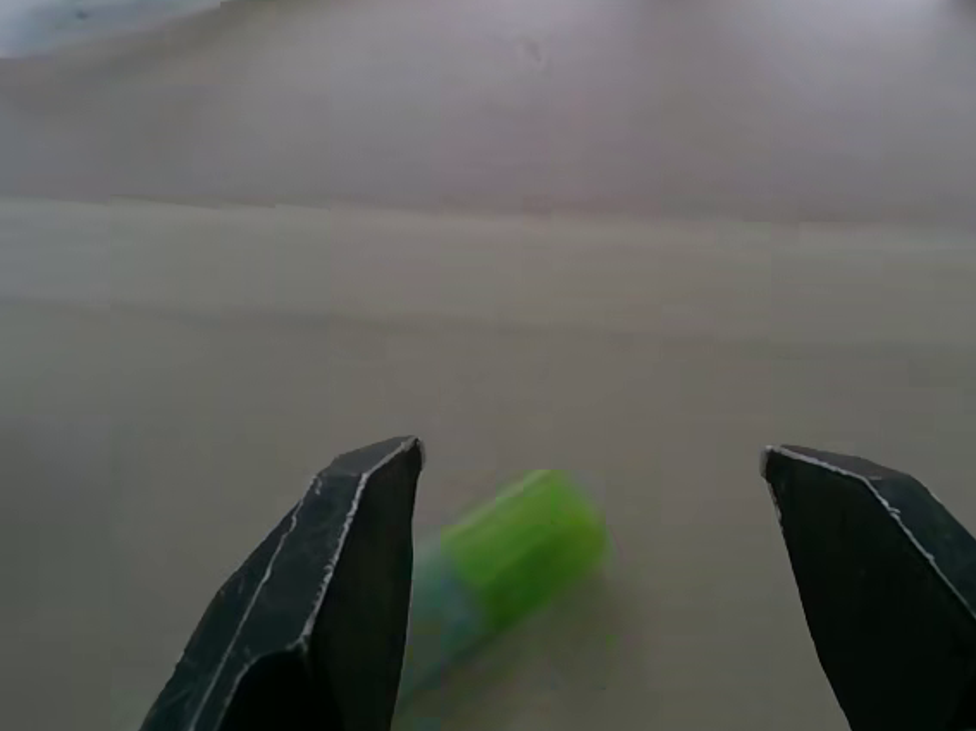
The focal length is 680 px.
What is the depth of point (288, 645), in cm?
5.8
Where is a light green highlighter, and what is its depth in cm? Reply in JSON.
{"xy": [529, 542], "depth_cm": 13.8}
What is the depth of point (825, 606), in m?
0.084
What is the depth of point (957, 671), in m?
0.061
